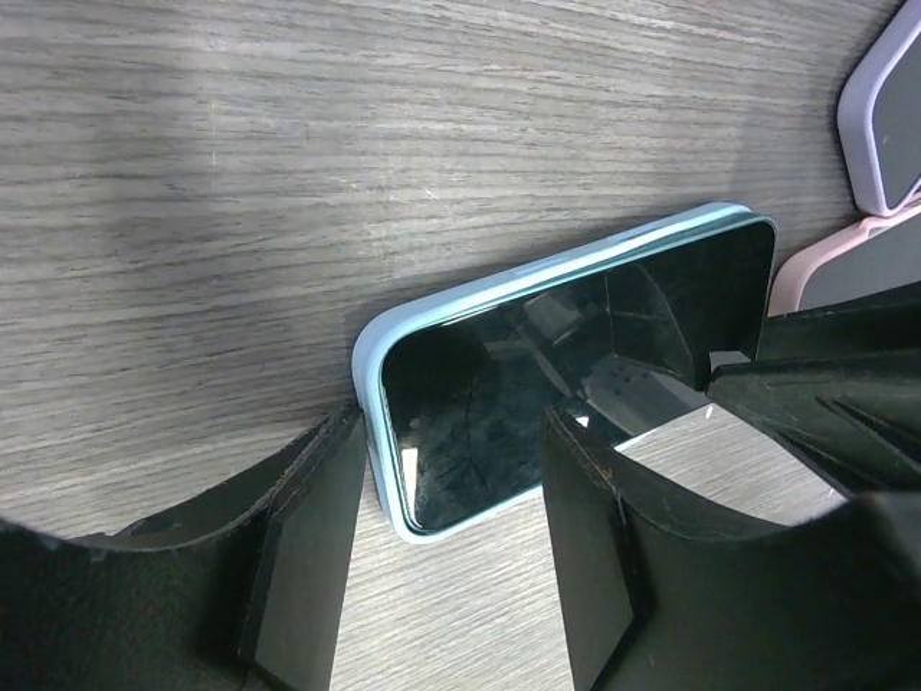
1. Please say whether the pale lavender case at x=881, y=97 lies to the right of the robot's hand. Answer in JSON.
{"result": true}
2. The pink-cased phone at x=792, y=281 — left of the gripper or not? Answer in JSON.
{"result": false}
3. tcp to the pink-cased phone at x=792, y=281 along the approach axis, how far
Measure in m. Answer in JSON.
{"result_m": 0.083}
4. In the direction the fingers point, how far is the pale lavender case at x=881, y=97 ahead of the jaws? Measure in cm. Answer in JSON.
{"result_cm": 11.8}
